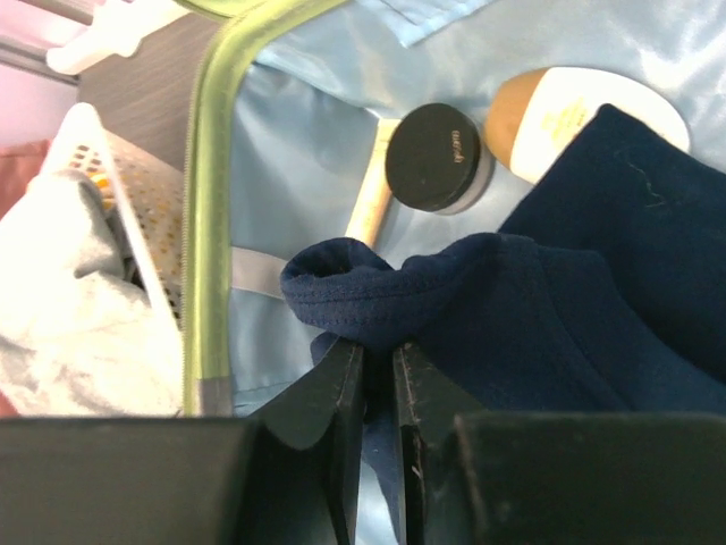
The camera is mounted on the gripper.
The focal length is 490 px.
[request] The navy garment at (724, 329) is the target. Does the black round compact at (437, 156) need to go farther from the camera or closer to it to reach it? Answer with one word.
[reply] Closer
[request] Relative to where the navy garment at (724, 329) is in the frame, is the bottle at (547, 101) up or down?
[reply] Up
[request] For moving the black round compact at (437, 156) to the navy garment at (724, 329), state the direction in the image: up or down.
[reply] Down
